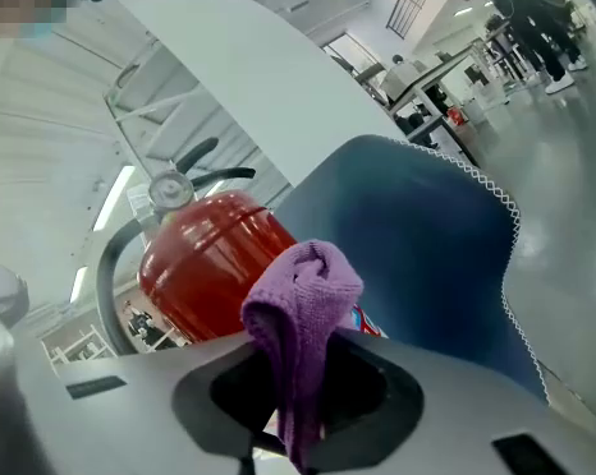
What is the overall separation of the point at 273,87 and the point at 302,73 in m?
0.07

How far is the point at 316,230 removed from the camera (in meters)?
0.34

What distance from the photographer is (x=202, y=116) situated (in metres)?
0.76

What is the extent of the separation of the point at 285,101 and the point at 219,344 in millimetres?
437

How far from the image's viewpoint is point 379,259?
0.29 meters

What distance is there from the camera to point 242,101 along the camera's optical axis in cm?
36.9

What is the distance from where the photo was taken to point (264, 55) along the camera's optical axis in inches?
12.90

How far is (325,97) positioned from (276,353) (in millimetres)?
434

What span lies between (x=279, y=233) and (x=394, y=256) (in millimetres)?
206

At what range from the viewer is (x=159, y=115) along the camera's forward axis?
0.94 m

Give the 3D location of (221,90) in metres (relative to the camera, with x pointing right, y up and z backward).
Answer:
(-0.181, 0.343, -0.366)

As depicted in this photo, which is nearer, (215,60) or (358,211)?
(358,211)

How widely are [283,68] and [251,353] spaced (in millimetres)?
488

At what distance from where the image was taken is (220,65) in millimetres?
347

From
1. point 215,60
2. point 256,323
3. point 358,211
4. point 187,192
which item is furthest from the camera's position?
point 215,60

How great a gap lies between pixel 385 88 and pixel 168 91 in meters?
1.79

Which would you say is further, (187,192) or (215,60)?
(215,60)

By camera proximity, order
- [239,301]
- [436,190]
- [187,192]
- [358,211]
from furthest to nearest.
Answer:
[358,211] > [436,190] > [187,192] > [239,301]

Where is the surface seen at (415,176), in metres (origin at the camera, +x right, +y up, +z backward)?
(0.148, 0.076, -0.213)

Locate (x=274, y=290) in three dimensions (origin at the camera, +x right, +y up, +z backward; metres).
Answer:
(-0.010, -0.022, -0.078)

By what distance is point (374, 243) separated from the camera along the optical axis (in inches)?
11.16

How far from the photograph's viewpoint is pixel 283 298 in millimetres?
75

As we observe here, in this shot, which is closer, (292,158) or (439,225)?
(439,225)
